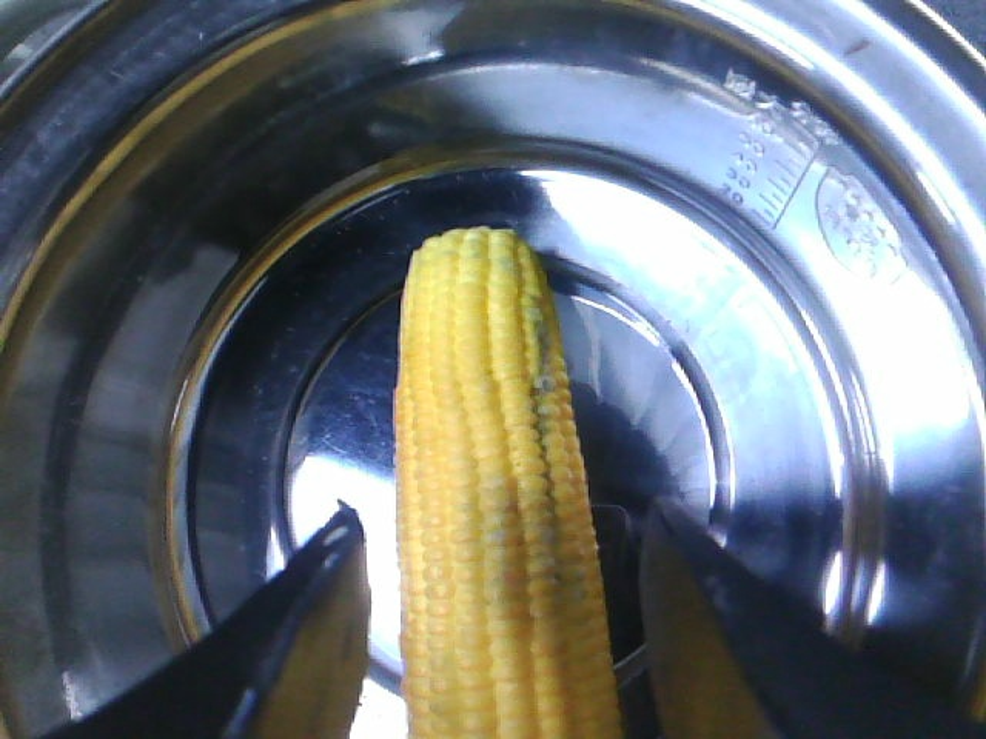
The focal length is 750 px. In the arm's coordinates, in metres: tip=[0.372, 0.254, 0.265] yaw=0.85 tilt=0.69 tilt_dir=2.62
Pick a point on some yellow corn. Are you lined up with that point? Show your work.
Yellow corn: pixel (487, 508)
Where the gripper would land if lowered straight down: (536, 567)
Offset right in the picture ≈ -0.010 m
Offset up in the picture ≈ 0.013 m
Picture right, in the arm's axes = (cos(yaw), sin(yaw)) = (cos(0.85), sin(0.85)) = (0.660, 0.751)
Picture up, in the arm's axes = (-sin(yaw), cos(yaw)) = (-0.751, 0.660)
Move = offset right · picture right + offset up · picture up = -0.010 · (0.660, 0.751) + 0.013 · (-0.751, 0.660) = (-0.016, 0.001) m
Target = tip + move = (0.372, 0.254) + (-0.016, 0.001) = (0.356, 0.255) m
Length of the move = √((-0.016)² + 0.001²) = 0.016 m
Lined up (within 0.02 m)? 0.016 < 0.02, so yes
